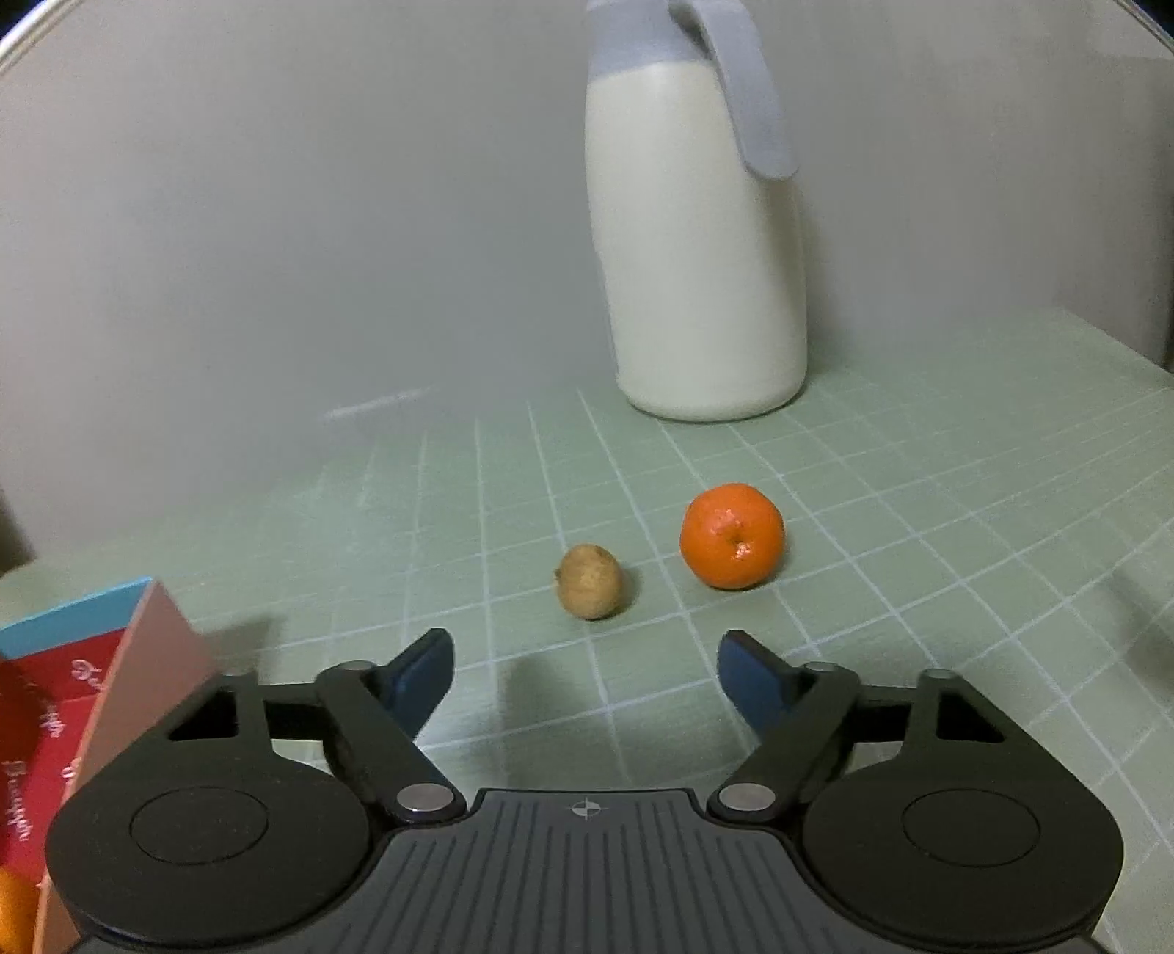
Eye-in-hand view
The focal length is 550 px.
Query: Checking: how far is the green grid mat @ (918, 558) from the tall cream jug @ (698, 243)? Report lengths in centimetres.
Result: About 17.9 cm
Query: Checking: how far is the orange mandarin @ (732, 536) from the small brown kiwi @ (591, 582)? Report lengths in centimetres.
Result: About 5.0 cm
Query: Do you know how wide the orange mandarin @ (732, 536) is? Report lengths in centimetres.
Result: About 3.7 cm
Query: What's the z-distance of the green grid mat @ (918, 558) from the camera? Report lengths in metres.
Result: About 0.189 m
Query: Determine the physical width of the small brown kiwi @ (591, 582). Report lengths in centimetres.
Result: About 2.5 cm
